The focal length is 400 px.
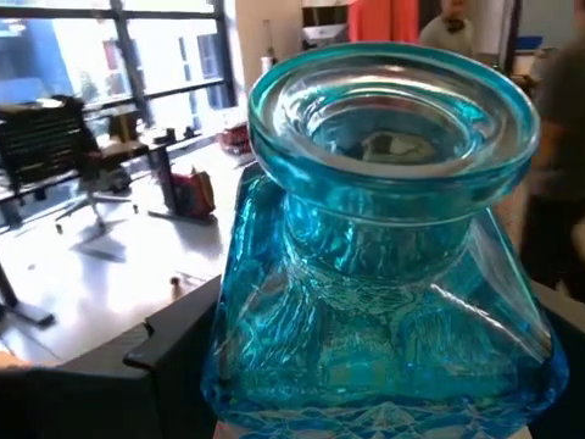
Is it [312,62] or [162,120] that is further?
[162,120]

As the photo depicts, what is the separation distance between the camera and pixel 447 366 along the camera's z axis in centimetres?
6.8

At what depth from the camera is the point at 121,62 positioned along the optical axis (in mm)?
4250

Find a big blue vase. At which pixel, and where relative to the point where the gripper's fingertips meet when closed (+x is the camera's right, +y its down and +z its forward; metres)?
(384,293), offset (-0.003, -0.005, -0.037)

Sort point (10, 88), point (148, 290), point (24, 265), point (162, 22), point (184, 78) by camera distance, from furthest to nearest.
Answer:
point (184, 78) → point (162, 22) → point (10, 88) → point (24, 265) → point (148, 290)

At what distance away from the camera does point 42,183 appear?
88.82 inches

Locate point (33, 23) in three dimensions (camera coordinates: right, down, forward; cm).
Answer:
(-223.8, -169.7, 359.6)

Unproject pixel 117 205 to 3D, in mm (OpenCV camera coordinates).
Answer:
(-1704, -137, 4019)

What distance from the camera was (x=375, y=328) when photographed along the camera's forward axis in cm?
7.0

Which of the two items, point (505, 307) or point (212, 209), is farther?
point (212, 209)

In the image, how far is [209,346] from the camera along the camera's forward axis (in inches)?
3.08

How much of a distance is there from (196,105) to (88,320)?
3.36 m

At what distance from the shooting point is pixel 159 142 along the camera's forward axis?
2.99 meters

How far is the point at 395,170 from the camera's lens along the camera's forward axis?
0.200 ft

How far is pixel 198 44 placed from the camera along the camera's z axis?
4924 millimetres

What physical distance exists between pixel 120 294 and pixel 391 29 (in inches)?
124.96

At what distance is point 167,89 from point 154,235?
7.001 ft

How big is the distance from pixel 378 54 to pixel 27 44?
4.44 metres
